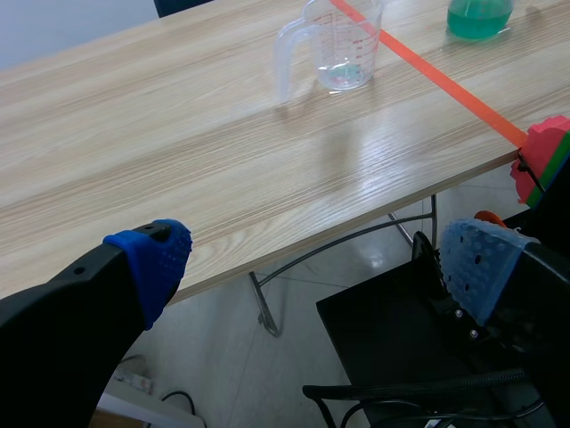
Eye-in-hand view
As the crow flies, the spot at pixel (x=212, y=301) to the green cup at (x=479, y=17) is 979 millimetres.
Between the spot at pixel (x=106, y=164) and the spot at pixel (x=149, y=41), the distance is 313 millimetres.
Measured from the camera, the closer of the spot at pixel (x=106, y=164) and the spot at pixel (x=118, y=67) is the spot at pixel (x=106, y=164).
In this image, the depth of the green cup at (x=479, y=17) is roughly 439 millimetres.
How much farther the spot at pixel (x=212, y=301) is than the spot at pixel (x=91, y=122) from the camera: 633 millimetres.
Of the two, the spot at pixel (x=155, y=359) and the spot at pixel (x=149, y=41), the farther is the spot at pixel (x=155, y=359).
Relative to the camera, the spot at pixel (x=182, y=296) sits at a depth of 305 millimetres.
